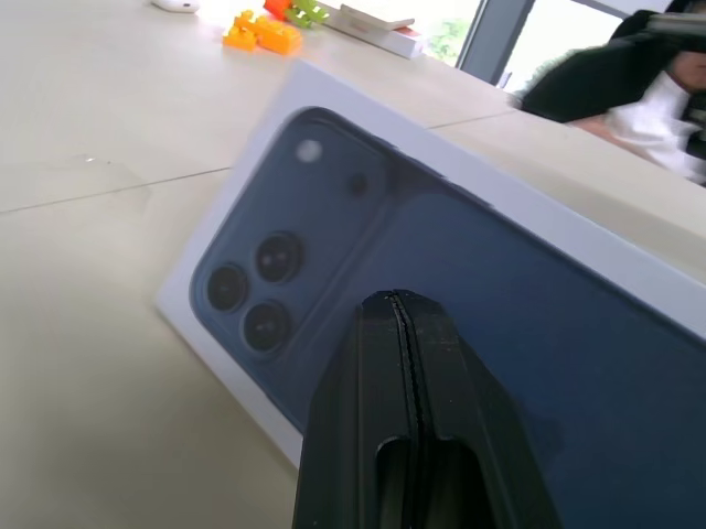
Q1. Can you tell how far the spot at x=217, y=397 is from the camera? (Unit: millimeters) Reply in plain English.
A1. Measured from the camera, the spot at x=217, y=397 is 130 mm away.

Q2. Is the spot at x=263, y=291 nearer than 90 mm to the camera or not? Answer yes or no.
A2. No.

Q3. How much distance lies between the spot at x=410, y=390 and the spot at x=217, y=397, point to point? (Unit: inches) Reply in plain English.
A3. The spot at x=410, y=390 and the spot at x=217, y=397 sit about 3.3 in from each other.

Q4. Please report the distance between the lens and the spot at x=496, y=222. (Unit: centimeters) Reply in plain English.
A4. Seen from the camera, the spot at x=496, y=222 lies at a depth of 10.1 cm.

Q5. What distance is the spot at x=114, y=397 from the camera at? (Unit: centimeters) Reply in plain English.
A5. The camera is separated from the spot at x=114, y=397 by 12.3 cm.

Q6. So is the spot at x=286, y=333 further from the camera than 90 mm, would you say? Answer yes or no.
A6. Yes.

